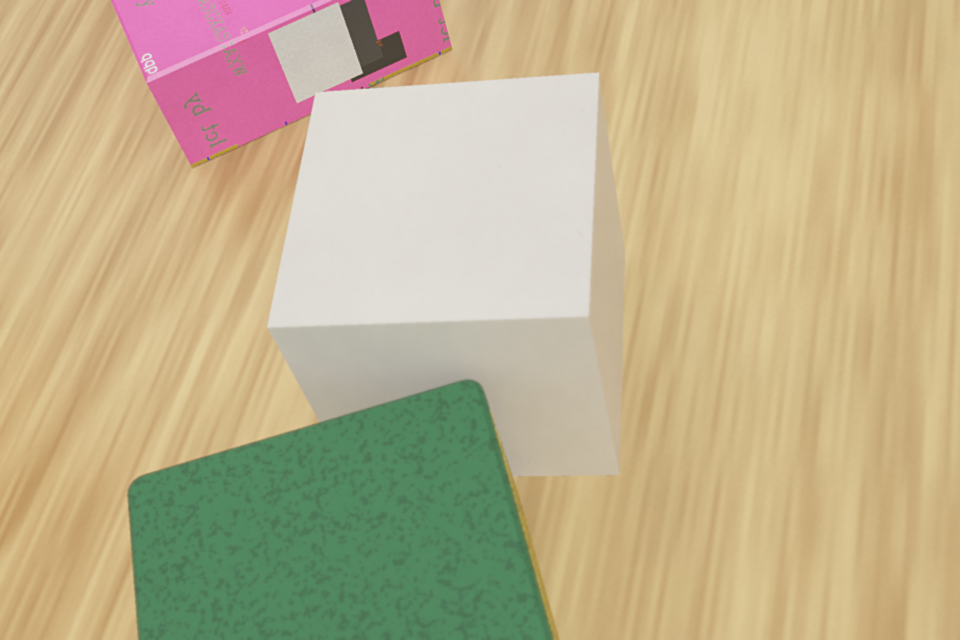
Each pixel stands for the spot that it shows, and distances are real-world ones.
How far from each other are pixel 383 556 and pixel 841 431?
9.3cm

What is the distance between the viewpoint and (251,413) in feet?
0.884

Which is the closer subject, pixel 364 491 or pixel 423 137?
pixel 364 491

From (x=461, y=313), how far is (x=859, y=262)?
3.81 inches

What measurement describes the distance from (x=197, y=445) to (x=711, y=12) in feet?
0.510

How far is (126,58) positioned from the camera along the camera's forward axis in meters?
0.340

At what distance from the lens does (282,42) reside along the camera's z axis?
296mm

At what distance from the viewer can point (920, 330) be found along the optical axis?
0.252 metres

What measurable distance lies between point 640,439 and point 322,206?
0.246 feet

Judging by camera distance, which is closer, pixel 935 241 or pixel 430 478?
pixel 430 478

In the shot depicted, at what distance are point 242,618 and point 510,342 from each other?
0.196ft

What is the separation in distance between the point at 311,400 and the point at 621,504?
0.060 m

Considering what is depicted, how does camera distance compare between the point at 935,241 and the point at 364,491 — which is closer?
the point at 364,491

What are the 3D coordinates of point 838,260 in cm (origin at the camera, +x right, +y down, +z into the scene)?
(7.2, -1.2, 26.5)

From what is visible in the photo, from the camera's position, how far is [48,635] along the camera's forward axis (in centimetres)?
24.9

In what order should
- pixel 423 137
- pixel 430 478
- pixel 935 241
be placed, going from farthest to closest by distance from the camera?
pixel 935 241
pixel 423 137
pixel 430 478

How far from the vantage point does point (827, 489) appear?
0.237 metres

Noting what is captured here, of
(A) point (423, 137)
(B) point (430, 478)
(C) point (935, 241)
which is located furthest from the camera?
(C) point (935, 241)

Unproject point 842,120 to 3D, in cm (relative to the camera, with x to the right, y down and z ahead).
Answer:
(7.9, -4.3, 28.5)

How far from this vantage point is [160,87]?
0.956ft

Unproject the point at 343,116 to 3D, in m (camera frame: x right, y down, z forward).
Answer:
(-0.025, -0.037, 0.239)

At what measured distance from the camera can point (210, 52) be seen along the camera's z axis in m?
0.290

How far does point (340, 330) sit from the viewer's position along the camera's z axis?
8.39 inches
